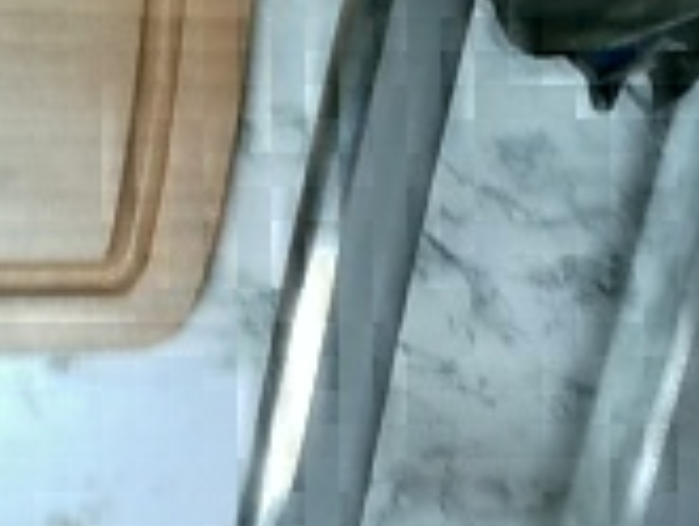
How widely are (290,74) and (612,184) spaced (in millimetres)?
93

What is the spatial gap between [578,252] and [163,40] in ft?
0.411

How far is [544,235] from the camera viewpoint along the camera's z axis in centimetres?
35.7

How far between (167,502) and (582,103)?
156mm

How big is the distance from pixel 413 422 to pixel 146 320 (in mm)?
81

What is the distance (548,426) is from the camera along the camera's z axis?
0.363 meters

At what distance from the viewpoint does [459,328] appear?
35.7 centimetres

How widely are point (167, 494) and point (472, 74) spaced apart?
0.139m

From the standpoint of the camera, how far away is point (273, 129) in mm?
340

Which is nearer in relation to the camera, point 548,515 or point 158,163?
point 158,163

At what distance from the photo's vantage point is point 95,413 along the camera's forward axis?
0.347 metres

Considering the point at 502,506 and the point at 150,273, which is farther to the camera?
the point at 502,506

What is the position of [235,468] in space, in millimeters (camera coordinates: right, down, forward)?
(-31, 56, 355)

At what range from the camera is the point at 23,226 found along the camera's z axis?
12.59 inches

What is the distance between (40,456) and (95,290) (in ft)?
0.176

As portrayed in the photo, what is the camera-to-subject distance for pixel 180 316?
326 mm

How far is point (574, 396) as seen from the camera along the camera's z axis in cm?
36.3

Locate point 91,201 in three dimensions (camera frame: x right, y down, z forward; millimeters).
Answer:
(-63, -15, 321)

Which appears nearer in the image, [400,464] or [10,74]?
[10,74]

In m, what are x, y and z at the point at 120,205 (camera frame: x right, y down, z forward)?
(-0.056, -0.014, 0.323)

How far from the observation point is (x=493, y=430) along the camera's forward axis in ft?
1.185
